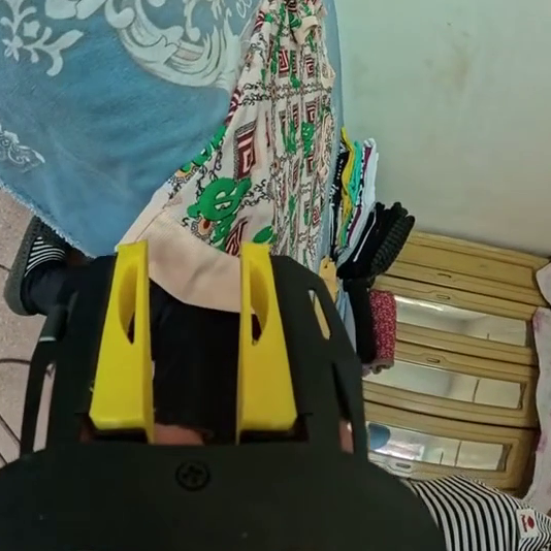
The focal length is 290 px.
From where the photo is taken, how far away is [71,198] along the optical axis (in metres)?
0.280

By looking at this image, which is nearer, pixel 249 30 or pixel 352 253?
pixel 249 30

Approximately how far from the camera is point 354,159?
134.7 cm

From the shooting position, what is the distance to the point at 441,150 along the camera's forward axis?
149.3cm

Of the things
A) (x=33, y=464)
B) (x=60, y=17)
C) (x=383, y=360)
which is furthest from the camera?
(x=383, y=360)

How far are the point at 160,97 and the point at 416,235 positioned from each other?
237.7 cm

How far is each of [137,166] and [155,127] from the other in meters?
0.043

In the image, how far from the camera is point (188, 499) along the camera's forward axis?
0.044 meters

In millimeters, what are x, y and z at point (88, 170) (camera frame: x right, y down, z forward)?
(-170, -99, 219)

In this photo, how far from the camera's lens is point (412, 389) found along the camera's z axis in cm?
186.7

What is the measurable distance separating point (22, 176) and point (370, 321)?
64.29 inches

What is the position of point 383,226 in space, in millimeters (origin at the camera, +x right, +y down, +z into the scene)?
(650, -276, 1693)

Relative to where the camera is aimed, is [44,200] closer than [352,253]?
Yes

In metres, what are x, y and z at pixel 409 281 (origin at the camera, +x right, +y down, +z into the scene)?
(0.986, 0.049, 2.070)

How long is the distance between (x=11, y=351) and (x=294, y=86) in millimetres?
956

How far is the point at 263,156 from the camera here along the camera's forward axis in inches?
12.62

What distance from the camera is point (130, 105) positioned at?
6.15 inches

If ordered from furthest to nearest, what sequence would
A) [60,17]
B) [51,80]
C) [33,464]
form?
[51,80] → [60,17] → [33,464]

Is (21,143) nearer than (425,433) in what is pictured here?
Yes

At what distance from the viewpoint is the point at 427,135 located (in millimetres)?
1427

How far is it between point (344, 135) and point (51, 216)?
141.3 cm

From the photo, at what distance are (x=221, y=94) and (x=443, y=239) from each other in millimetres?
2401

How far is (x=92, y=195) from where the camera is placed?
266 millimetres
